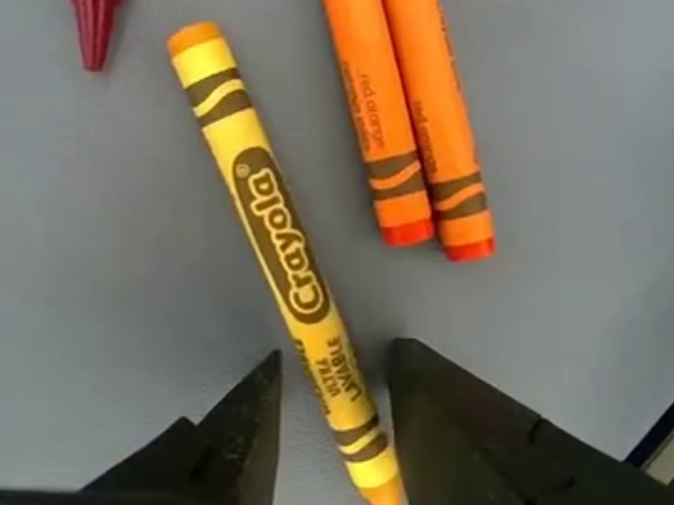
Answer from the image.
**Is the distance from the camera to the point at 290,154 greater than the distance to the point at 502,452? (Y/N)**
Y

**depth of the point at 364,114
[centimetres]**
9.2 centimetres

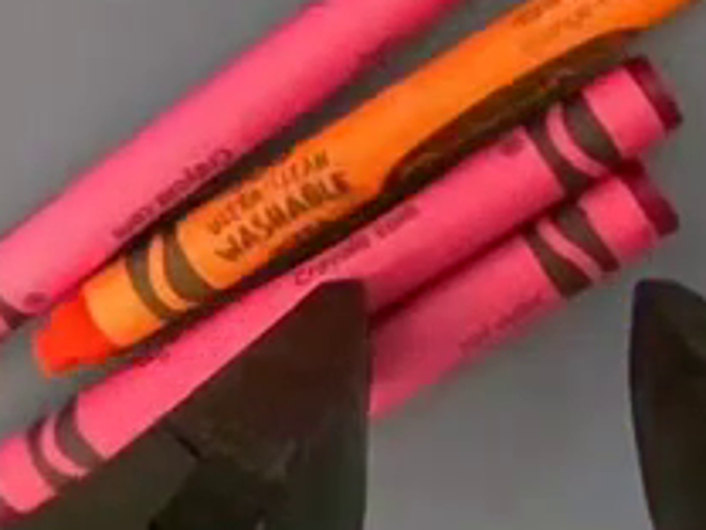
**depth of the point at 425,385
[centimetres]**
11.9 centimetres

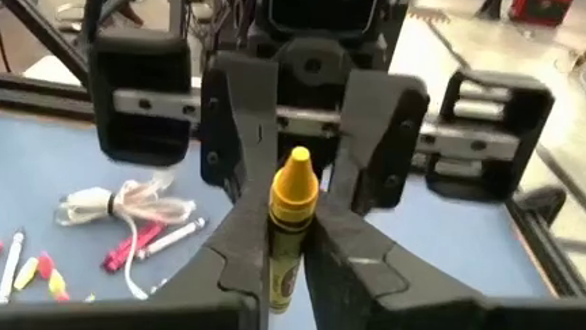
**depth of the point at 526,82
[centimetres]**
17.7 centimetres

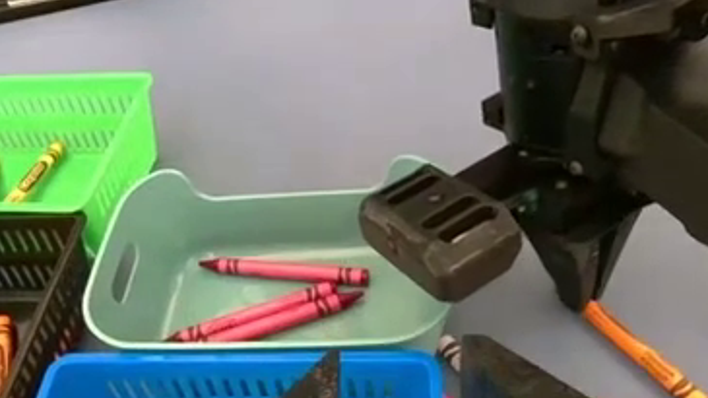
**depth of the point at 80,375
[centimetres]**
23.7 centimetres

